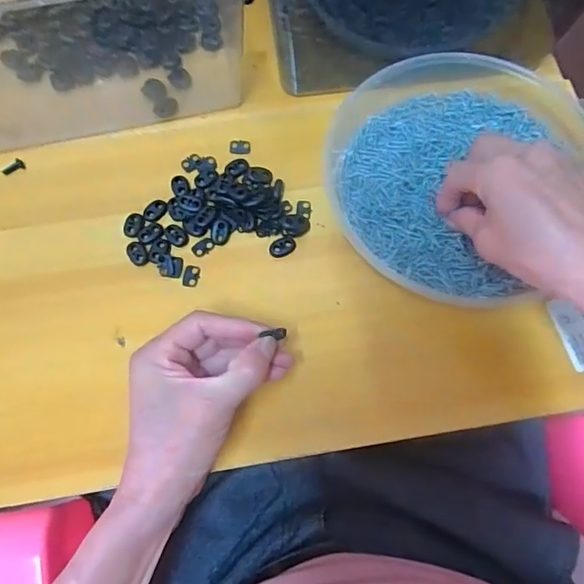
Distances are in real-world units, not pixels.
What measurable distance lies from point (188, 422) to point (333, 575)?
14.5 centimetres

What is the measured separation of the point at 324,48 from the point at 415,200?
0.15 m

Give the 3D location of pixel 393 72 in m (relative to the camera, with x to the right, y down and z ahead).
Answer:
(0.086, -0.185, 0.418)

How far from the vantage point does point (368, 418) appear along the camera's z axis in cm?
36.6

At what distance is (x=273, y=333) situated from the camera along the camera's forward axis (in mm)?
329

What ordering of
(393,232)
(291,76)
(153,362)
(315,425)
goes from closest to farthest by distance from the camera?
(153,362)
(315,425)
(393,232)
(291,76)

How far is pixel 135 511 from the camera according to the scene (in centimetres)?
28.7

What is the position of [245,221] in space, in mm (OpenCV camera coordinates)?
(-38, -58, 411)

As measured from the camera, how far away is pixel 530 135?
430mm

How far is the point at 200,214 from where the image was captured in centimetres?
41.1

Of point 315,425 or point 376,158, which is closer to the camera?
point 315,425

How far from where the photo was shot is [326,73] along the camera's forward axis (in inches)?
17.34

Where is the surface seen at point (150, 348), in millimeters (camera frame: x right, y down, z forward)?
(-88, 35, 311)

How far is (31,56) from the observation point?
47.2cm

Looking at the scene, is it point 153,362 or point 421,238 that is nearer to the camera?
point 153,362

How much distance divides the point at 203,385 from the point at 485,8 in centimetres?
35.6

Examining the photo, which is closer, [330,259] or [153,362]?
[153,362]

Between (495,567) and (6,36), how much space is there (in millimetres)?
640

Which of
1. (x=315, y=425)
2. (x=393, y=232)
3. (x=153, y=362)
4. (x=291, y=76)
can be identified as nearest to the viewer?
(x=153, y=362)

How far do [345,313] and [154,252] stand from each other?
163mm

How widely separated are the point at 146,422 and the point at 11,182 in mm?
269

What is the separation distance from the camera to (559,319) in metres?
0.39

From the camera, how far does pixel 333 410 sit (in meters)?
0.37
